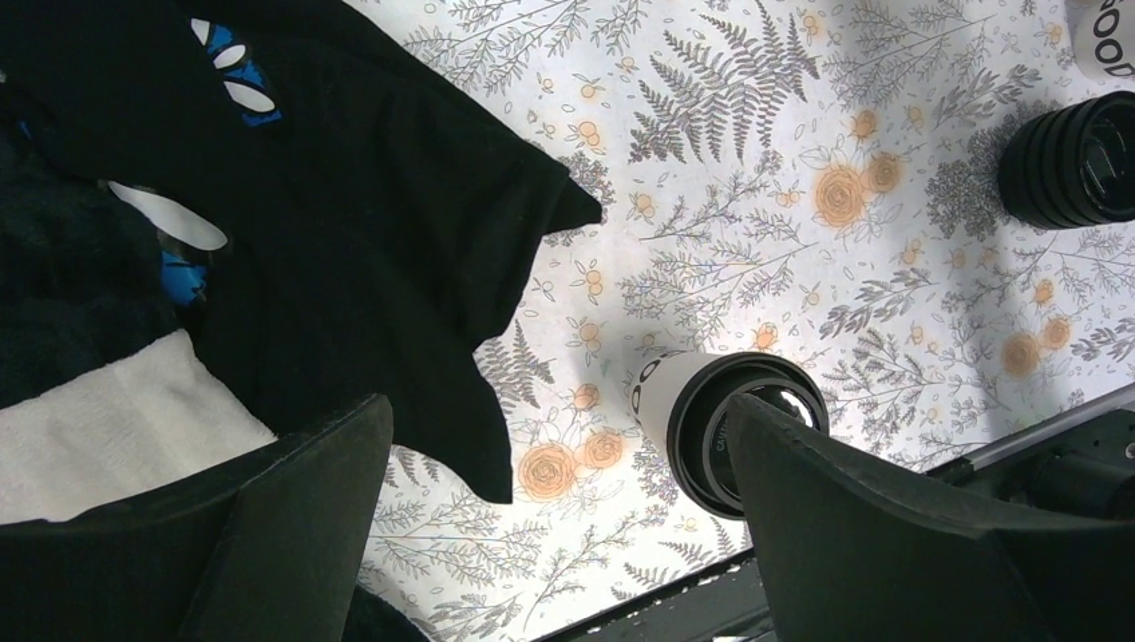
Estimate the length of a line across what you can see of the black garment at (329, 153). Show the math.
Actual size ≈ 18.4 cm
Edges: (203, 322), (404, 53)
Size in pixels = √((404 - 203)² + (322 - 53)²) = 336 px
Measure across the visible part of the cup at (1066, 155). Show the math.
Actual size ≈ 8.4 cm
Edges: (1066, 109), (1066, 228)
Size in pixels = 228 - 109 = 119 px
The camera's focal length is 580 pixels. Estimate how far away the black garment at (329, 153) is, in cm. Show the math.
Depth = focal length × actual size / size in pixels = 580 × 18.4 / 336 = 31.8 cm
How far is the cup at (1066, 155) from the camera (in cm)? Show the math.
Depth = focal length × actual size / size in pixels = 580 × 8.4 / 119 = 40.9 cm
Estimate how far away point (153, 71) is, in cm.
25.0
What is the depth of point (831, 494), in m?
0.091
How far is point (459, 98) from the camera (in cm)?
34.4
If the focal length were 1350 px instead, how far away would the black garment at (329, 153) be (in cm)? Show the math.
Depth = focal length × actual size / size in pixels = 1350 × 18.4 / 336 = 73.9 cm
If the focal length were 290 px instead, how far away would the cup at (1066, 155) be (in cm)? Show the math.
Depth = focal length × actual size / size in pixels = 290 × 8.4 / 119 = 20.5 cm
